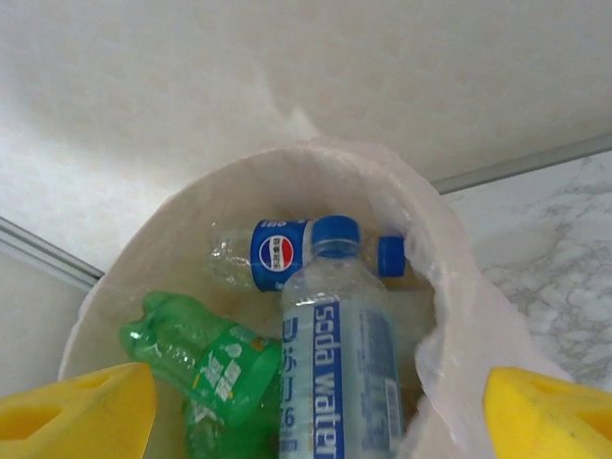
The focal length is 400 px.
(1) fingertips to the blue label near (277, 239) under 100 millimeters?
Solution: no
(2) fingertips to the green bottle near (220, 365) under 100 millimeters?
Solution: no
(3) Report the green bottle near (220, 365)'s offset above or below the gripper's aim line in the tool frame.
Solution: down 107 millimeters
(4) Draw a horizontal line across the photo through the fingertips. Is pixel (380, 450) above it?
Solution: no
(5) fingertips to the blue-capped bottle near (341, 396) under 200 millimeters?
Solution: yes
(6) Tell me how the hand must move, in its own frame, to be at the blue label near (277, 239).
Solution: left 32 millimeters, down 57 millimeters and forward 198 millimeters
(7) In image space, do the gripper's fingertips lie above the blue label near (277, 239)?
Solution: no
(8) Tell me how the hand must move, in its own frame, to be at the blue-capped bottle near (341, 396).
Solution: right 10 millimeters, down 79 millimeters and forward 71 millimeters
